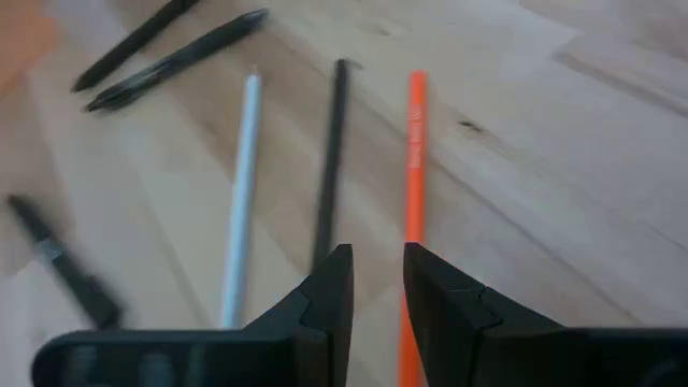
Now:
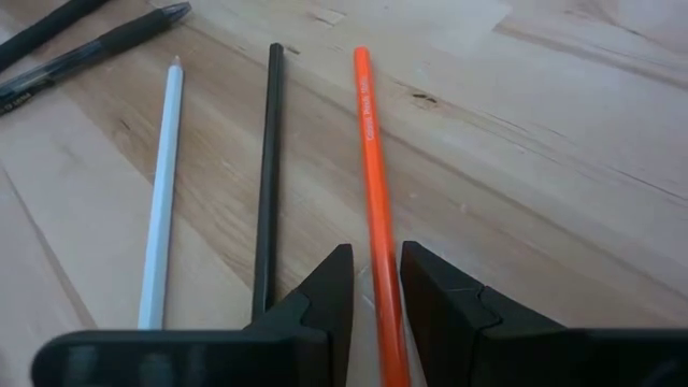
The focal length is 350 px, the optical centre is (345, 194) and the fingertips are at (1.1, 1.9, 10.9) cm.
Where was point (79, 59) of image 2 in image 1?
[178, 61]
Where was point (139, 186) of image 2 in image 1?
[223, 185]
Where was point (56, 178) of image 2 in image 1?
[162, 170]
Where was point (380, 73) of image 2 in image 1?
[433, 98]
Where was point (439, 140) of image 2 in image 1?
[476, 170]
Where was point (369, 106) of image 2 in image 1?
[418, 134]
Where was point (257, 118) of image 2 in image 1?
[321, 131]
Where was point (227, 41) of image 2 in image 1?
[300, 50]
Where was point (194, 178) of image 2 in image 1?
[268, 183]
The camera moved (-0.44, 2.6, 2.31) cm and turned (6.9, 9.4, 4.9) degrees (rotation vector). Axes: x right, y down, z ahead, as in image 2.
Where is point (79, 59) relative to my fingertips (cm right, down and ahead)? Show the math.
In image 1: (178, 61)
Lens distortion: small
With the camera's turn undone = (178, 61) rotated by (-6.9, -9.4, -4.9) degrees = (99, 115)
Parallax in y = 115 - 59 = 56 px
Pixels from centre = 115 - 194 = -79 px
Depth = (focal length · move down - pixels from centre · move ahead) / parallax = (350 · 2.6 - (-79) · 2.31) / 56 = (910 - (-182.49)) / 56 = 1092.49 / 56 = 19.5 cm
Right of the camera ≈ -15.0 cm
Down from the camera ≈ -7.6 cm
Offset = (right, down, depth) - fingertips = (-15.0, -7.6, 19.5) - (1.1, 1.9, 10.9) = (-16.1, -9.5, 8.6) cm
Would the fingertips close on that exact spot? no
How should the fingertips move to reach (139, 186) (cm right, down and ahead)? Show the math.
In image 1: (223, 185)
Lens distortion: small
With the camera's turn undone = (223, 185) rotated by (-6.9, -9.4, -4.9) degrees = (155, 242)
Parallax in y = 242 - 186 = 56 px
Pixels from centre = 242 - 194 = 48 px
Depth = (focal length · move down - pixels from centre · move ahead) / parallax = (350 · 2.6 - 48 · 2.31) / 56 = (910 - 110.88) / 56 = 799.12 / 56 = 14.3 cm
Right of the camera = (x - centre x) · depth / focal length = (139 - 345) · 14.3 / 350 = -8.4 cm
Down from the camera = (y - centre y) · depth / focal length = (186 - 194) · 14.3 / 350 = -0.3 cm
Offset = (right, down, depth) - fingertips = (-8.4, -0.3, 14.3) - (1.1, 1.9, 10.9) = (-9.5, -2.2, 3.4) cm
Would the fingertips close on that exact spot? no
